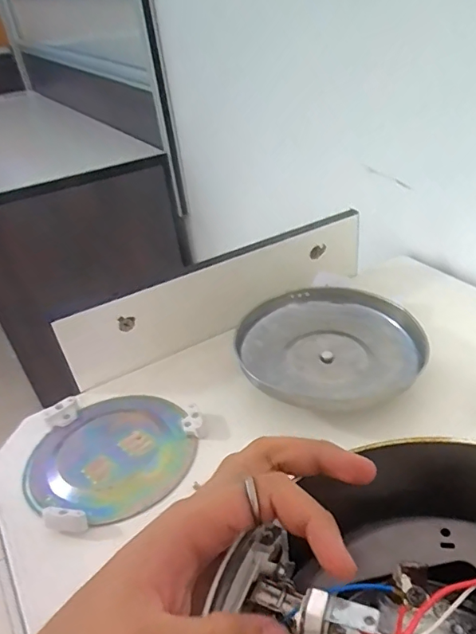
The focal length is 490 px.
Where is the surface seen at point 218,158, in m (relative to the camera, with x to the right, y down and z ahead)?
(-0.043, -0.380, 1.257)

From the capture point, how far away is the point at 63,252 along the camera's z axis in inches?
51.60

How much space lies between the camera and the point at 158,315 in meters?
0.548

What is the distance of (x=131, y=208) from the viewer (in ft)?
4.294

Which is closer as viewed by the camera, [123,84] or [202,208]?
[202,208]

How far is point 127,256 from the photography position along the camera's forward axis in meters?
1.399

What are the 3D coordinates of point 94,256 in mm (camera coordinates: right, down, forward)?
(-383, -155, 1382)

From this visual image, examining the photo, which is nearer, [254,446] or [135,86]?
[254,446]

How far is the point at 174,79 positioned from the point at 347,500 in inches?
40.73

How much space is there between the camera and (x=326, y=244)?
628 mm

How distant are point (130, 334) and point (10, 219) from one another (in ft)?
2.503

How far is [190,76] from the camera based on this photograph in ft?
3.648

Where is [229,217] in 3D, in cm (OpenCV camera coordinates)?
(-2.0, -26.6, 138.4)

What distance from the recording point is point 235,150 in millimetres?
1254

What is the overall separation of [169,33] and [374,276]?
66.9 centimetres

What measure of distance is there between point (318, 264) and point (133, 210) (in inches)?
31.59

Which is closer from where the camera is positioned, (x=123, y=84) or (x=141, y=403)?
(x=141, y=403)

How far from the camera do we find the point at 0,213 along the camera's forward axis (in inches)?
44.86

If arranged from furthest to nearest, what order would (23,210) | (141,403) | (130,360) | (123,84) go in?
1. (123,84)
2. (23,210)
3. (130,360)
4. (141,403)

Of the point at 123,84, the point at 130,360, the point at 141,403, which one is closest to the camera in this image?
the point at 141,403

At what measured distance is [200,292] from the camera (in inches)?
22.07

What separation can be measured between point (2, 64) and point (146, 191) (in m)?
1.487

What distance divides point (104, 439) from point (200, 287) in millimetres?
195
